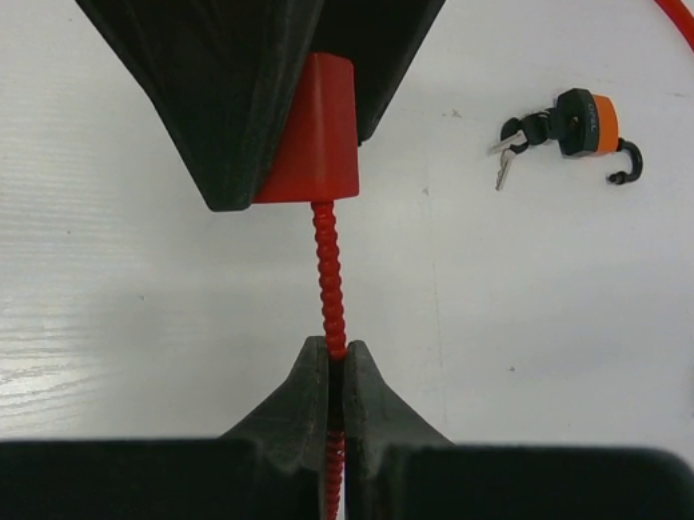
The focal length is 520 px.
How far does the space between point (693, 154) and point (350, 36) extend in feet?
1.427

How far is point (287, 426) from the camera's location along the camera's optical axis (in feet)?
0.276

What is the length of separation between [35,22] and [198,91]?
213 millimetres

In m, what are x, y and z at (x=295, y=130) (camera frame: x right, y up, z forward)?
(-0.011, 0.027, 0.111)

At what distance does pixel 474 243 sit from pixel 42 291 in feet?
0.814

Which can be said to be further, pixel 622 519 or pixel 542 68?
pixel 542 68

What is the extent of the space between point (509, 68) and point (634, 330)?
215mm

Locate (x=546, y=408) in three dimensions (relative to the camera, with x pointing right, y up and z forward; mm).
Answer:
(134, -100, 346)

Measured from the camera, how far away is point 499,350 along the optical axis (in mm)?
337

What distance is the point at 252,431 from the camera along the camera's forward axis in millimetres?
82

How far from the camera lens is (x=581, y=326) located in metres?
0.370

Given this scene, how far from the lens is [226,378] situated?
26.4 cm

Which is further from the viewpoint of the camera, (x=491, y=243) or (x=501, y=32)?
(x=501, y=32)

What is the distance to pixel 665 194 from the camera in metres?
0.430

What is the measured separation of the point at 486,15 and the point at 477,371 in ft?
0.815

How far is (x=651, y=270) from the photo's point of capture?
41.1 cm

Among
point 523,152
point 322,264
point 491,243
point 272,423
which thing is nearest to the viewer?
point 272,423

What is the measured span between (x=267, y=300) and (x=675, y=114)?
0.395 metres

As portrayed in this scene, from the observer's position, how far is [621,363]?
38.1cm

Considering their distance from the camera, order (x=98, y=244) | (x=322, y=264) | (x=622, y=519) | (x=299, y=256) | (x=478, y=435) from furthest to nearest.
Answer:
(x=478, y=435) → (x=299, y=256) → (x=98, y=244) → (x=322, y=264) → (x=622, y=519)

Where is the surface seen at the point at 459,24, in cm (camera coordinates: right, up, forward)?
(7.7, 16.1, 36.5)

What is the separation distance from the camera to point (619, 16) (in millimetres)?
438

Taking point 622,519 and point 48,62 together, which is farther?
point 48,62
